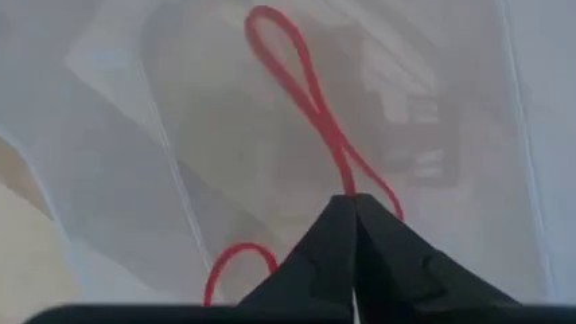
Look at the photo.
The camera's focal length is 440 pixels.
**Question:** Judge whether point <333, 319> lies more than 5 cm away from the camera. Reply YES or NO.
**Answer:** NO

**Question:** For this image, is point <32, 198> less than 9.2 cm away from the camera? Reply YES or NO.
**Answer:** NO

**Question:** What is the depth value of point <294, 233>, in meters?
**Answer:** ~0.155 m

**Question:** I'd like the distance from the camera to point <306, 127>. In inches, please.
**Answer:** ~5.7 in

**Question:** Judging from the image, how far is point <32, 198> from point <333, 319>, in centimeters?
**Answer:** ~15.6 cm

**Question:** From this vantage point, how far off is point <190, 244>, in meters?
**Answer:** ~0.159 m

